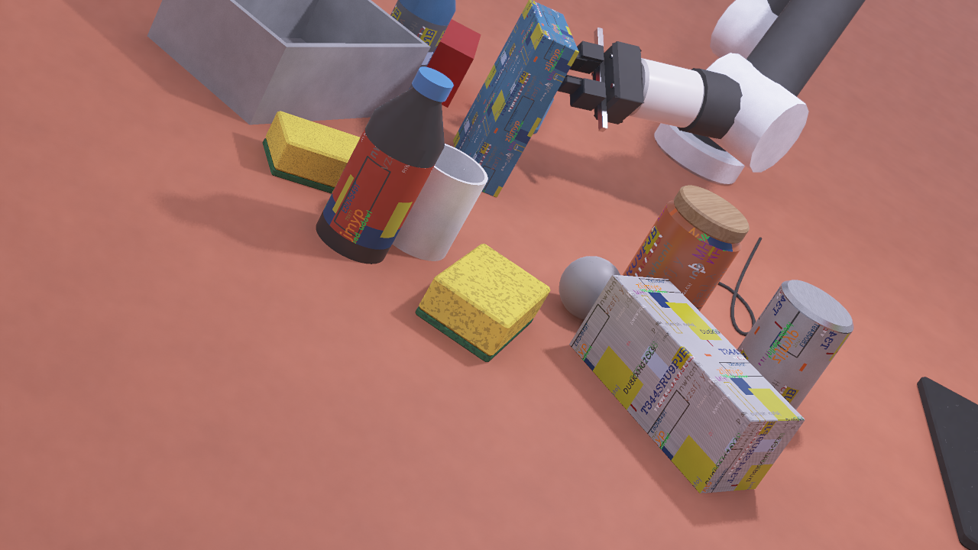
From the viewpoint, point (530, 40) is farther than the bottle at (386, 171) by approximately 0.24 m.
The estimated depth of the box at (685, 384) from the camera is 1.20 m.
Of the two, point (630, 92) and point (479, 256), the one nearest the camera is point (479, 256).
In camera coordinates, the mug at (442, 205) has a depth of 1.26 m.
